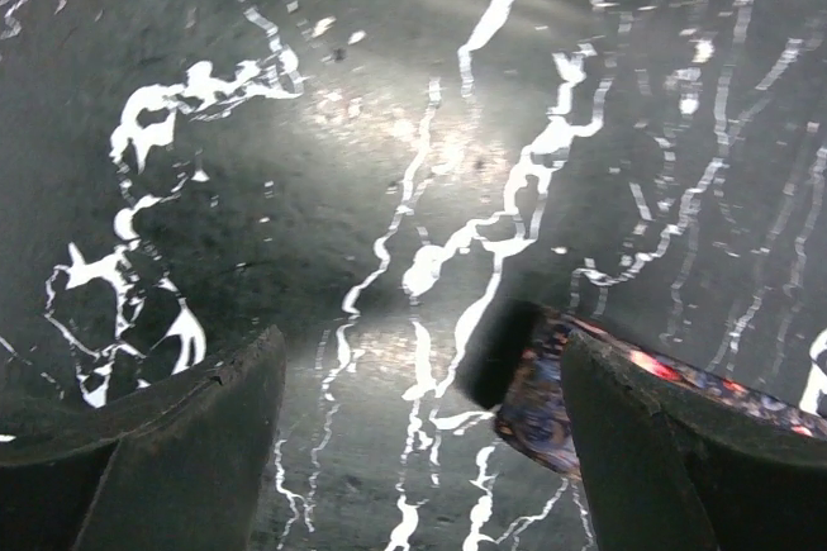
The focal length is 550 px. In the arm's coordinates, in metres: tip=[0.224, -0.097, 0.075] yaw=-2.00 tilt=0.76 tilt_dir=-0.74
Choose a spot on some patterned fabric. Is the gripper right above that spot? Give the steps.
Patterned fabric: at (531, 417)
Going straight down, the gripper lands at: (378, 298)
Gap right in the image ≈ 0.054 m
Gap up in the image ≈ -0.044 m
Image right, in the arm's axes = (cos(yaw), sin(yaw)) = (cos(-2.00), sin(-2.00)) = (-0.416, -0.909)
Image up, in the arm's axes = (-sin(yaw), cos(yaw)) = (0.909, -0.416)
Move = gap right × image right + gap up × image up = 0.054 × (-0.416, -0.909) + (-0.044) × (0.909, -0.416) = (-0.062, -0.031) m
Goal = tip + move = (0.224, -0.097) + (-0.062, -0.031) = (0.162, -0.128) m
Distance to move = √((-0.062)² + (-0.031)²) = 0.069 m
Lined up (within 0.02 m)? 0.069 ≥ 0.02, so no
